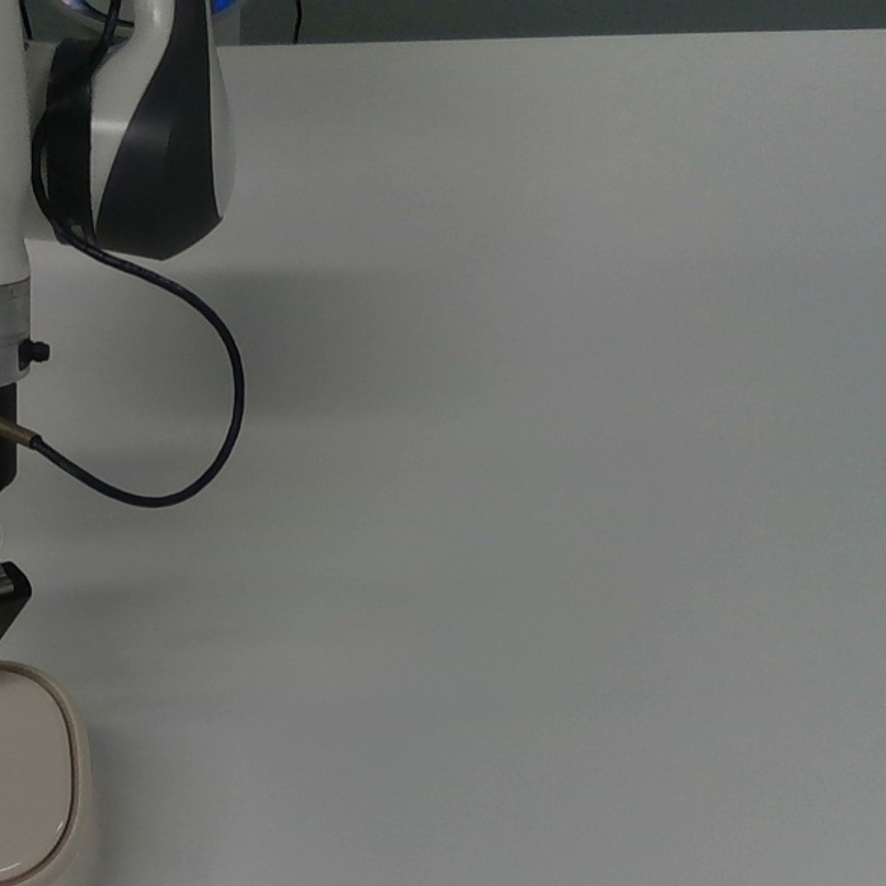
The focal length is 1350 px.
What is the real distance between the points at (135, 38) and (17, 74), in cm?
8.7
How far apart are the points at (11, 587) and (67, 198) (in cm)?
19.2
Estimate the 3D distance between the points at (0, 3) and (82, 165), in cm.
9.2
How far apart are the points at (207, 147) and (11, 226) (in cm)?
11.0
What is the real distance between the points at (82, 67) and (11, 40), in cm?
7.4
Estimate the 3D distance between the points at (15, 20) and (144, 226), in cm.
11.7
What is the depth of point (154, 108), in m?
0.640
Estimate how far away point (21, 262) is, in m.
0.620
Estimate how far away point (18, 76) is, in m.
0.587
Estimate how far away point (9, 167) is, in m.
0.591
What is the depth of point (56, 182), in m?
0.652
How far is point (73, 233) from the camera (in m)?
0.684
